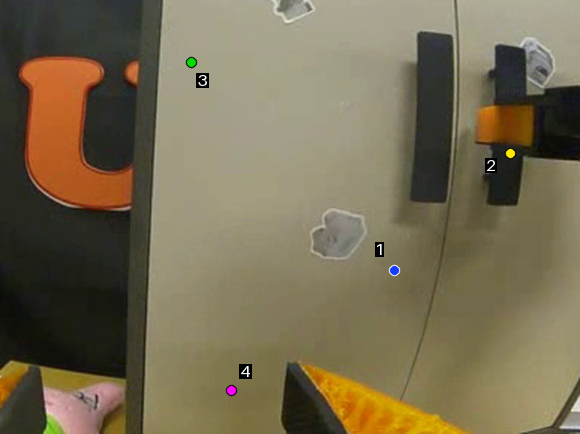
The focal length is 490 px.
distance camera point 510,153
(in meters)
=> 0.368 m
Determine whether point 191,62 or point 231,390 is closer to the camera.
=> point 191,62
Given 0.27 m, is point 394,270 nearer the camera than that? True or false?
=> false
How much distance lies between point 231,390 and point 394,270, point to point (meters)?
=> 0.190 m
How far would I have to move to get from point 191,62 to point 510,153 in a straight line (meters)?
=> 0.275 m
